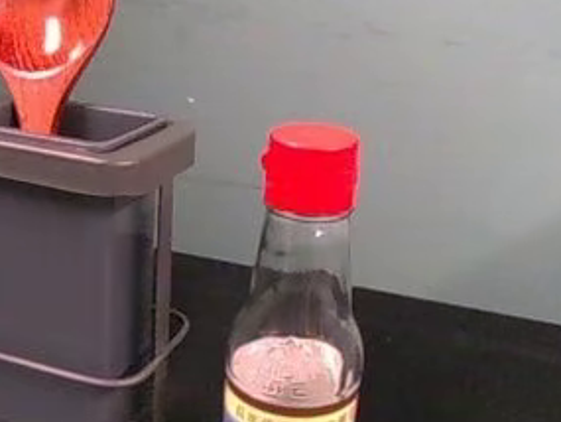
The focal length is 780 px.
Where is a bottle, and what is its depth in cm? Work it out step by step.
Position in the image: (296, 351)
Opposite edges: (229, 355), (361, 366)
Size in the image = √((361 − 229)² + (366 − 355)²) = 132 px
Physical size ≈ 4.3 cm
Depth = focal length × physical size ÷ size in the image = 780 × 4.3 ÷ 132 = 25.4 cm
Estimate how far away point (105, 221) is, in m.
0.257
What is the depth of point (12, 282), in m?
0.278
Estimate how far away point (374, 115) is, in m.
0.796
